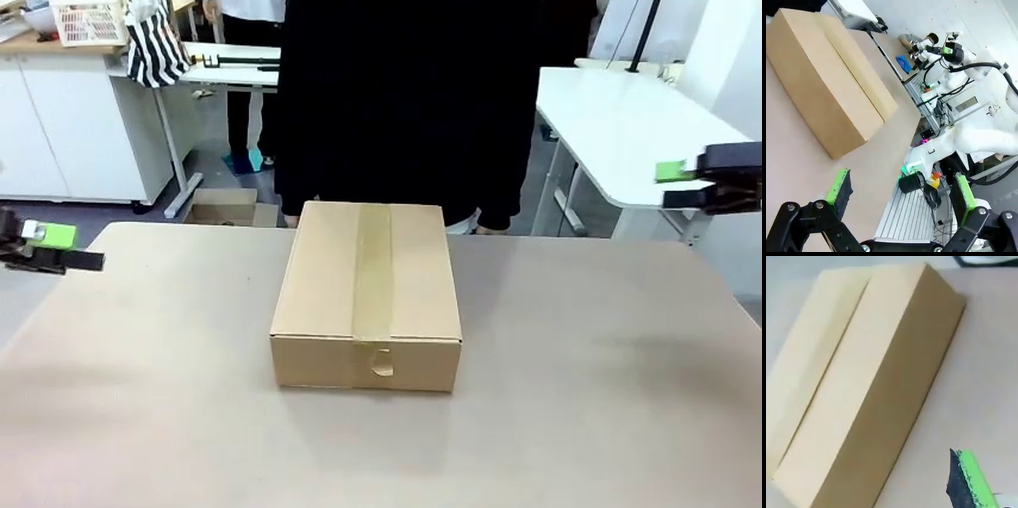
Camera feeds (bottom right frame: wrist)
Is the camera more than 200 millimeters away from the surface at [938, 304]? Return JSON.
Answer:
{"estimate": true}
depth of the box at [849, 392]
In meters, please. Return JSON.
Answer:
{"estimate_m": 0.447}
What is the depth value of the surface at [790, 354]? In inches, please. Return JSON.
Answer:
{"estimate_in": 22.7}
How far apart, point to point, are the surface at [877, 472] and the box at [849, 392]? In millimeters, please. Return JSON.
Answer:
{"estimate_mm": 114}
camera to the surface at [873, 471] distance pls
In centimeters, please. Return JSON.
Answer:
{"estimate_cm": 46.8}
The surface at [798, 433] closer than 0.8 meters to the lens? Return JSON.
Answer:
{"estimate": true}
